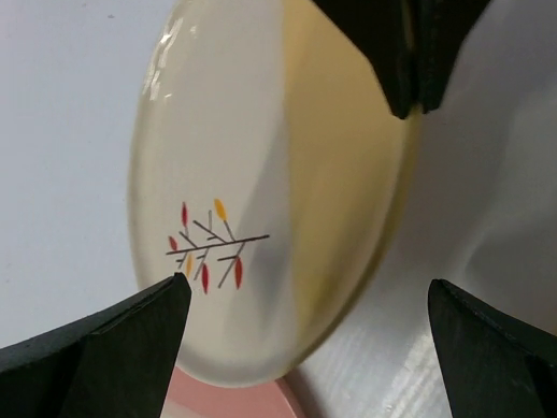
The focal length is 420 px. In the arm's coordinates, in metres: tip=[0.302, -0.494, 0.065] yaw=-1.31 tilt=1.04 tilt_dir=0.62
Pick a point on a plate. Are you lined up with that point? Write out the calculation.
Plate: pixel (273, 156)
Spot straight below the gripper: (312, 281)
Gap right in the image ≈ -0.031 m
Gap up in the image ≈ 0.052 m
Image right, in the arm's axes = (cos(yaw), sin(yaw)) = (cos(-1.31), sin(-1.31)) = (0.258, -0.966)
Image up, in the arm's axes = (-sin(yaw), cos(yaw)) = (0.966, 0.258)
Move = gap right · image right + gap up · image up = -0.031 · (0.258, -0.966) + 0.052 · (0.966, 0.258) = (0.042, 0.043) m
Goal = tip + move = (0.302, -0.494) + (0.042, 0.043) = (0.344, -0.451) m
Length of the move = √(0.042² + 0.043²) = 0.060 m
Lined up (within 0.02 m)? 0.060 ≥ 0.02, so no
